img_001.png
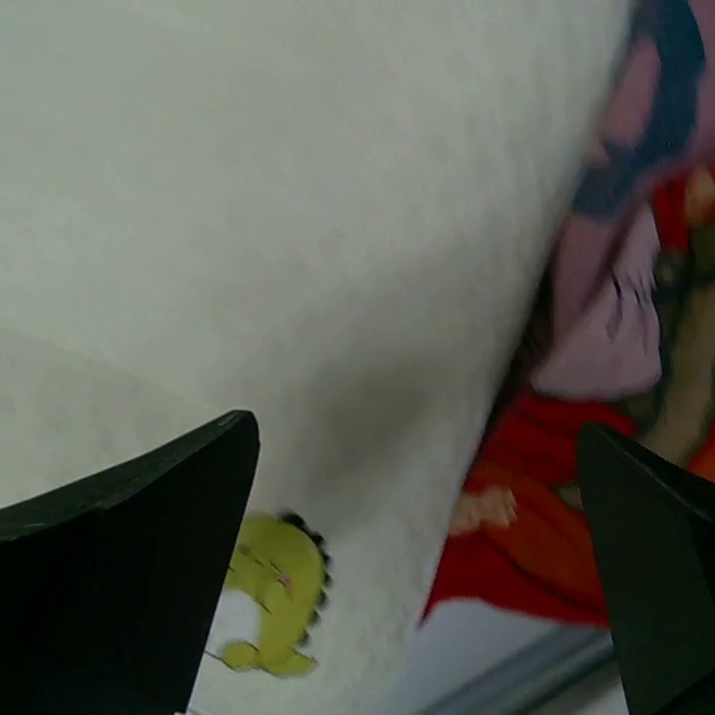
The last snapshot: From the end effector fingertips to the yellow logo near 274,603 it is 9.5 cm.
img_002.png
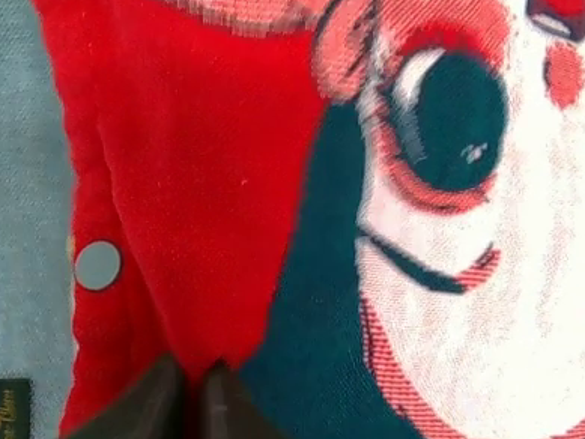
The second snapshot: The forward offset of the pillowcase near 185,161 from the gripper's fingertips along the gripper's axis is 4.3 cm.
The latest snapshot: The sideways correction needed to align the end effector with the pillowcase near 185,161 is 0.2 cm left.
